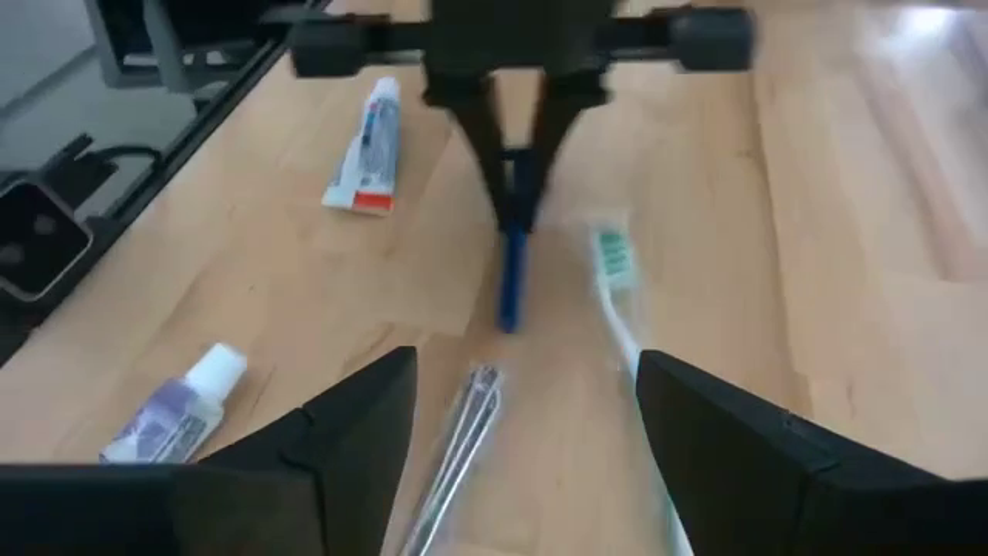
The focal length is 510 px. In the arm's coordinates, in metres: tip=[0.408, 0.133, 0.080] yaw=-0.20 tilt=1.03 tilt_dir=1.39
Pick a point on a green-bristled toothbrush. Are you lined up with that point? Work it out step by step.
Green-bristled toothbrush: at (615, 257)
Where the gripper would land if lowered straight down: (527, 492)
Error right in the image ≈ 0.047 m
Error up in the image ≈ 0.105 m
Image right, in the arm's axes = (cos(yaw), sin(yaw)) = (cos(-0.20), sin(-0.20)) = (0.980, -0.199)
Image up, in the arm's axes = (-sin(yaw), cos(yaw)) = (0.199, 0.980)
Move = error right × image right + error up × image up = 0.047 × (0.980, -0.199) + 0.105 × (0.199, 0.980) = (0.067, 0.094) m
Target = tip + move = (0.408, 0.133) + (0.067, 0.094) = (0.475, 0.227) m
Distance to move = √(0.067² + 0.094²) = 0.115 m
Lined up (within 0.02 m)? 0.115 ≥ 0.02, so no
